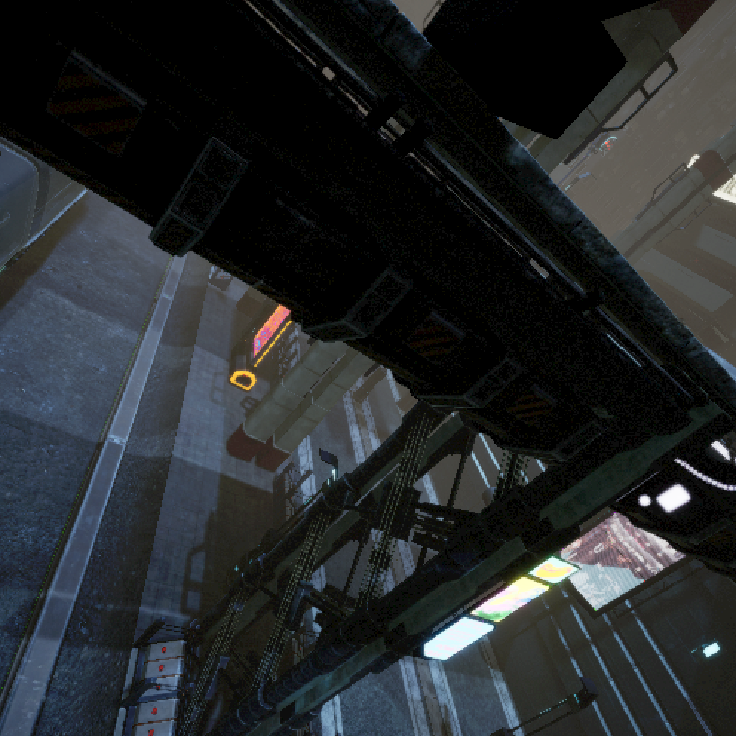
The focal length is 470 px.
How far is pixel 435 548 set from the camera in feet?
27.0

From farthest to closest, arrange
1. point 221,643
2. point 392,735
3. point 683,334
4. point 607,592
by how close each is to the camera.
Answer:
point 607,592 > point 392,735 > point 221,643 > point 683,334

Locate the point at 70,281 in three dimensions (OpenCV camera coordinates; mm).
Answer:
(-12908, -3741, 20186)

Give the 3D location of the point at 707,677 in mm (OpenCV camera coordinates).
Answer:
(10155, 9304, 14596)

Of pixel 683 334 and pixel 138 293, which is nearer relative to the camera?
pixel 683 334

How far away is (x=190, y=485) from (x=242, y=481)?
213 centimetres

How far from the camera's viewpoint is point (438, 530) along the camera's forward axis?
27.3ft

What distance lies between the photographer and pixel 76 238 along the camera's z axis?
74.5 ft

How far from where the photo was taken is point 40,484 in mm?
13203

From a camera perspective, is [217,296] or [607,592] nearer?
[607,592]

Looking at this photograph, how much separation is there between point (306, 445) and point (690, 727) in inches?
621

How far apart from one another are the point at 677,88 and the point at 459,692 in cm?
5889

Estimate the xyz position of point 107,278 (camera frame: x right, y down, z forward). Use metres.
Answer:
(-12.35, -4.23, 22.11)

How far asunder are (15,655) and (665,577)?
18.9 metres

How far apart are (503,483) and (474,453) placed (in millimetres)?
19699

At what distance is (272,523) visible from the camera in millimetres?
16570

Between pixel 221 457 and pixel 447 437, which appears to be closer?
pixel 447 437

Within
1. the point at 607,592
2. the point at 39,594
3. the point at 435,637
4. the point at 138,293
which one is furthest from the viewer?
the point at 138,293

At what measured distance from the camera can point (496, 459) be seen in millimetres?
24334

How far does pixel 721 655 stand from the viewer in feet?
47.8

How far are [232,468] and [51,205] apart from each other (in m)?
12.9

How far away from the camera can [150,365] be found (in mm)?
18664

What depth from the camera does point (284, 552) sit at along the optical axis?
10.1m
